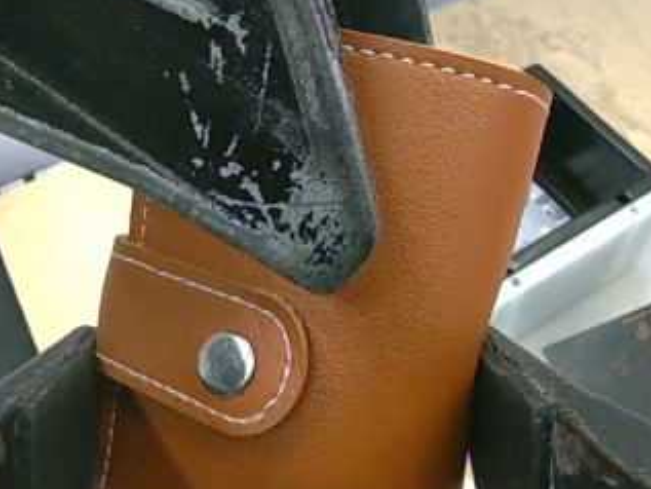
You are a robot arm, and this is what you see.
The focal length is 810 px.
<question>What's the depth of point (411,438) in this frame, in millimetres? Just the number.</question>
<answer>120</answer>
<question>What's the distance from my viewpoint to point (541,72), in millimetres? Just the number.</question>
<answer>545</answer>
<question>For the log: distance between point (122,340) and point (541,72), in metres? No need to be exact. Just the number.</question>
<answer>0.47</answer>
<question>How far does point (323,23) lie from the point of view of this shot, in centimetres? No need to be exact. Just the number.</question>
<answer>9</answer>
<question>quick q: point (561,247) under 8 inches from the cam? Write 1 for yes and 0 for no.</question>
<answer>0</answer>
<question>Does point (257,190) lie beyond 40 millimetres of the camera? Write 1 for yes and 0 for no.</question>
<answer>1</answer>
